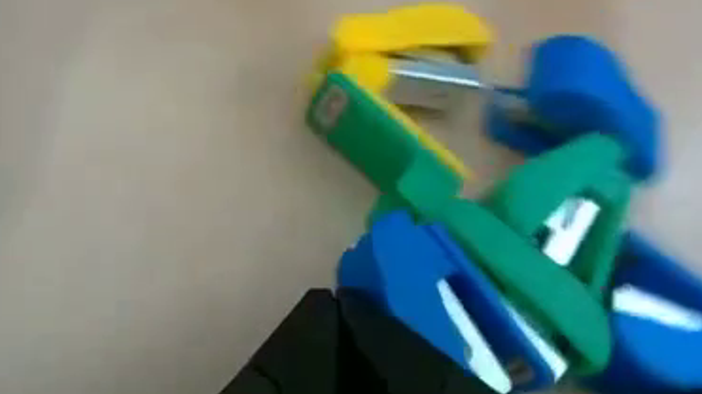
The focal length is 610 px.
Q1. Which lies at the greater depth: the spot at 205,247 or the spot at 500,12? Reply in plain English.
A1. The spot at 500,12 is farther.

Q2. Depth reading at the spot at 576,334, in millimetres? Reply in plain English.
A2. It's about 111 mm away.

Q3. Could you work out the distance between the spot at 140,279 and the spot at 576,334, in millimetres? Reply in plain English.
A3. Approximately 75 mm.

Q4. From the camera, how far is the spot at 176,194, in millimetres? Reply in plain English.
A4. Roughly 101 mm.

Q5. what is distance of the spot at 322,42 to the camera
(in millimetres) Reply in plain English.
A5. I'd say 136 mm.

